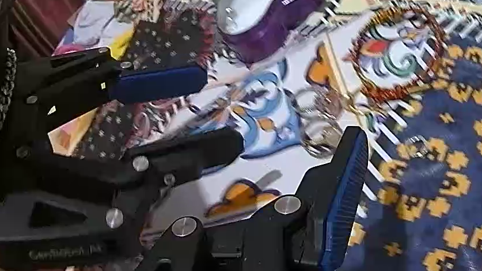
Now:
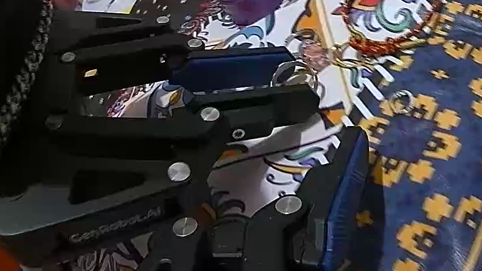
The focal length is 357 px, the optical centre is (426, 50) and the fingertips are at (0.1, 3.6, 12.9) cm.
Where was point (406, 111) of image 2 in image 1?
[421, 155]
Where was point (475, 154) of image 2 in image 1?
out of view
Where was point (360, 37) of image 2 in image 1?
[370, 84]
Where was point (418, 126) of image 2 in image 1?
[433, 168]
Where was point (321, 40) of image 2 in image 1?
[334, 87]
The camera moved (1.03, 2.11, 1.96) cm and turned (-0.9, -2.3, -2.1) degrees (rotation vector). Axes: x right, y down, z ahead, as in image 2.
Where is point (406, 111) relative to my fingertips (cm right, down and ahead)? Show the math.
Same point in image 1: (421, 155)
Lens distortion: small
Without the rotation = (421, 155) rotated by (0.9, 2.3, 2.1) degrees = (432, 149)
Parallax in y = 149 - 111 = 38 px
Pixels from centre = 149 - 50 = 99 px
Depth = (focal length · move down - pixels from centre · move ahead) / parallax = (357 · 2.11 - 99 · 1.96) / 38 = (753.27 - 194.04) / 38 = 559.23 / 38 = 14.7 cm
Right of the camera = (x - centre x) · depth / focal length = (406 - 426) · 14.7 / 357 = -0.8 cm
Down from the camera = (y - centre y) · depth / focal length = (111 - 50) · 14.7 / 357 = 2.5 cm
Offset = (right, down, depth) - fingertips = (-0.8, 2.5, 14.7) - (0.1, 3.6, 12.9) = (-0.9, -1.1, 1.8) cm
Between the fingers? no
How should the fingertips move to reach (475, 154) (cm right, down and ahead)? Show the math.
Same point in image 1: out of view, so can't triangulate
Depth by eye ≈ 12.6 cm
Right of the camera = (x - centre x) · depth / focal length = (475 - 426) · 12.6 / 357 = 1.7 cm
Down from the camera = (y - centre y) · depth / focal length = (154 - 50) · 12.6 / 357 = 3.7 cm
Offset = (right, down, depth) - fingertips = (1.7, 3.7, 12.6) - (0.1, 3.6, 12.9) = (1.6, 0.1, -0.3) cm
Between the fingers? yes
